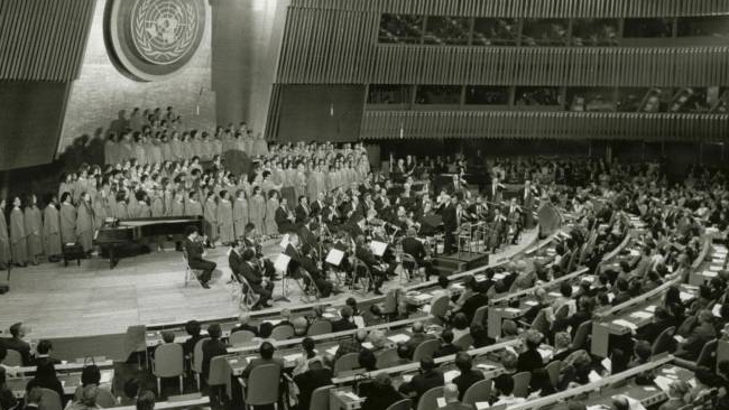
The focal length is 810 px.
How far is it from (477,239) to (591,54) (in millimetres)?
13125

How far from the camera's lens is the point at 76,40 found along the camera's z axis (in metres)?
17.6

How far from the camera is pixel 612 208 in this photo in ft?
64.4

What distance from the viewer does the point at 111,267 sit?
14977mm

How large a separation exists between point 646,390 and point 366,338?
325 centimetres

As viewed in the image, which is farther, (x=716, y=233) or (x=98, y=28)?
(x=98, y=28)

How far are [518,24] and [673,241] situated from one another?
14.6 meters

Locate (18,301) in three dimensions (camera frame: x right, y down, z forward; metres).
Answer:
(-5.48, 1.54, 12.75)

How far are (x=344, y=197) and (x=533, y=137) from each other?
12625 millimetres

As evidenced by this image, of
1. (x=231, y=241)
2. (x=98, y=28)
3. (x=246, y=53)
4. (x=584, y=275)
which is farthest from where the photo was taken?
(x=246, y=53)

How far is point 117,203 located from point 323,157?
7.27m

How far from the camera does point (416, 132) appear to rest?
2820 centimetres

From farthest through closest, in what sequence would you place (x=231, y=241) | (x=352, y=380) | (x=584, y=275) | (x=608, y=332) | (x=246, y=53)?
(x=246, y=53)
(x=231, y=241)
(x=584, y=275)
(x=608, y=332)
(x=352, y=380)

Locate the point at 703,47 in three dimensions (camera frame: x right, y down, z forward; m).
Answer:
(10.97, -5.09, 26.49)

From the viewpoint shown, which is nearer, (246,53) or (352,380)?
(352,380)

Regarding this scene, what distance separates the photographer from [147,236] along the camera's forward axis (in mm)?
15905

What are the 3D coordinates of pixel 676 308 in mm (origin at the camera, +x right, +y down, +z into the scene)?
(3792, 1261, 9893)

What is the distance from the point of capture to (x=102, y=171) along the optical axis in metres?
18.2

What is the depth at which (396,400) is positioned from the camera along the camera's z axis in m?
7.45

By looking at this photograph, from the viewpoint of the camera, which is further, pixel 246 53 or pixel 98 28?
pixel 246 53

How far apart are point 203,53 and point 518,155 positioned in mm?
12218

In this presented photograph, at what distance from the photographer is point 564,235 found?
16.8 meters

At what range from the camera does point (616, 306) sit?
10.5 meters
